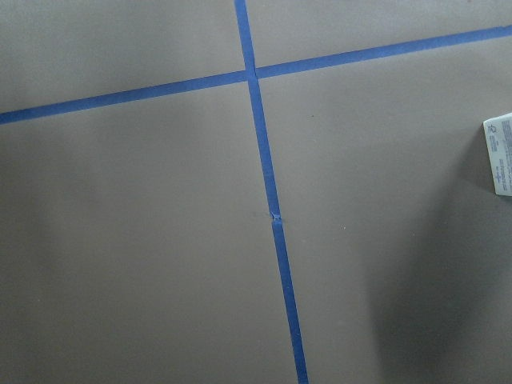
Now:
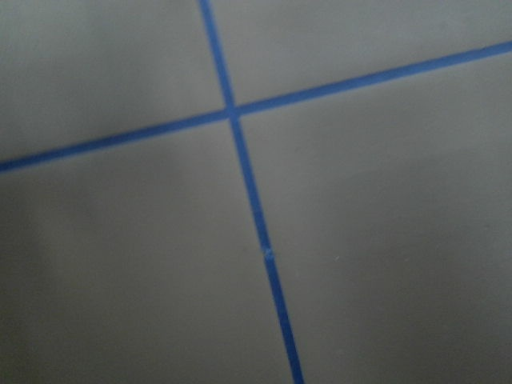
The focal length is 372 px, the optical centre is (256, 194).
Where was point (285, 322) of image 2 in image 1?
[288, 288]
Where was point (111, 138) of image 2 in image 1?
[129, 92]
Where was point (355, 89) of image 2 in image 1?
[376, 59]
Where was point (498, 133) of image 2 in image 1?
out of view
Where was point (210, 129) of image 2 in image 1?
[229, 89]
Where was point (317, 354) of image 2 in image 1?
[318, 324]
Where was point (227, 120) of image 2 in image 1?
[246, 81]
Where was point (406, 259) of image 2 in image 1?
[414, 235]
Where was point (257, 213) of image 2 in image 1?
[269, 177]
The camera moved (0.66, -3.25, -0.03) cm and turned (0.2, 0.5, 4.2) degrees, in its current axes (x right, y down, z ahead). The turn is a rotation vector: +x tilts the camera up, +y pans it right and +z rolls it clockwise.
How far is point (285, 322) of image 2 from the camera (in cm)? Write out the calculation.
Same point in image 1: (288, 288)
Lens distortion: small
Corrected for the turn = (288, 288) rotated by (-0.2, -0.5, -4.2) degrees = (292, 287)
Shift in y = 287 - 322 = -35 px
Pixels from centre = 287 - 194 = 93 px
Depth = (focal length × move down - pixels from centre × move ahead) / shift = (372 × (-3.25) - 93 × (-0.03)) / (-35) = (-1209 - (-2.79)) / (-35) = -1206.21 / (-35) = 34.5 cm
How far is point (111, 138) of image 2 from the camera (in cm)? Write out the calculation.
Same point in image 1: (129, 92)
Lens distortion: small
Corrected for the turn = (129, 92) rotated by (-0.2, -0.5, -4.2) degrees = (118, 103)
Shift in y = 103 - 138 = -35 px
Pixels from centre = 103 - 194 = -91 px
Depth = (focal length × move down - pixels from centre × move ahead) / shift = (372 × (-3.25) - (-91) × (-0.03)) / (-35) = (-1209 - 2.73) / (-35) = -1211.73 / (-35) = 34.6 cm
